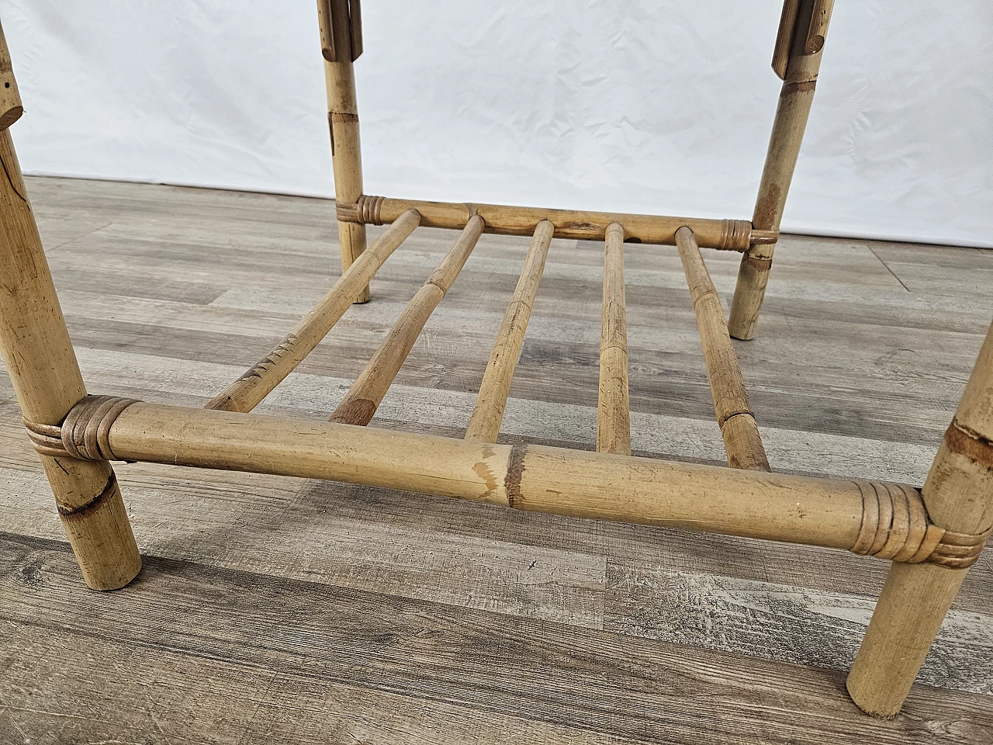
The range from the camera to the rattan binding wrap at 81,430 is 0.428 metres.
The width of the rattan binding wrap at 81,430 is 0.026 metres.
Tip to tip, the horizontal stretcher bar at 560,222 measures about 0.354 metres.
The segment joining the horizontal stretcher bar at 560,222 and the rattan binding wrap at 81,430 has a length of 0.432 metres.
